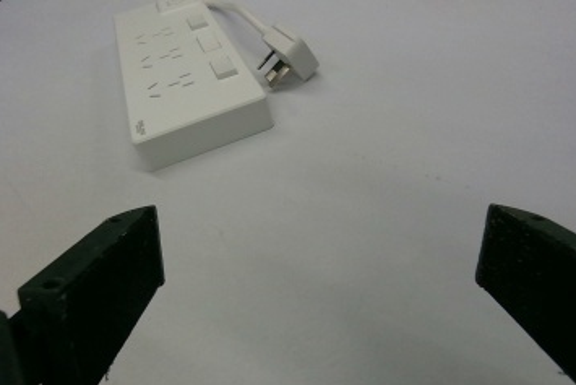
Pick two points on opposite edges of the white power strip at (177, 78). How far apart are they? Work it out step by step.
Actual size ≈ 8.3 cm
Opposite edges: (126, 96), (240, 56)
Size in pixels = sqrt((240 - 126)^2 + (96 - 56)^2) = 121 px
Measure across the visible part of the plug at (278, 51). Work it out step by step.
Actual size ≈ 3.6 cm
Opposite edges: (265, 31), (293, 72)
Size in pixels = sqrt((293 - 265)^2 + (72 - 31)^2) = 50 px
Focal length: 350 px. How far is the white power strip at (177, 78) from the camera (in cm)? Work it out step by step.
Distance = focal length * actual size / size in pixels = 350 * 8.3 / 121 = 24.0 cm
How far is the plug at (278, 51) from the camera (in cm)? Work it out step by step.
Distance = focal length * actual size / size in pixels = 350 * 3.6 / 50 = 25.2 cm
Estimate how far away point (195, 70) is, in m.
0.25
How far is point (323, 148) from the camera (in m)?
0.22
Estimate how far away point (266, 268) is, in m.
0.17
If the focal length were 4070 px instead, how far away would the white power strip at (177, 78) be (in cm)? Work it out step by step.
Distance = focal length * actual size / size in pixels = 4070 * 8.3 / 121 = 279.2 cm
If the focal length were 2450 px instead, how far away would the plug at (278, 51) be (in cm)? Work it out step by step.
Distance = focal length * actual size / size in pixels = 2450 * 3.6 / 50 = 176.4 cm
